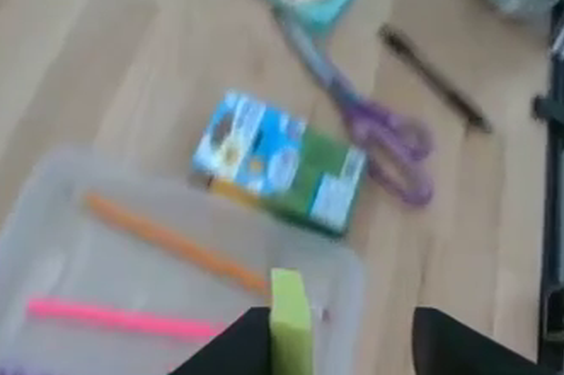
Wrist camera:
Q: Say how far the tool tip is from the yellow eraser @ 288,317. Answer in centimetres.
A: Approximately 1.4 centimetres.
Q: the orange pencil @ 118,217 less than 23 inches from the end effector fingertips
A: yes
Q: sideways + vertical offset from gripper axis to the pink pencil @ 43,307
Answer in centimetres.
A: It's 15.6 centimetres left and 9.0 centimetres down.
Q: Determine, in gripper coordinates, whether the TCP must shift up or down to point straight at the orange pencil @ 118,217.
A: Move the gripper down.
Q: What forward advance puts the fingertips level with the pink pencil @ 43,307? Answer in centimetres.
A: Roughly 18.7 centimetres.
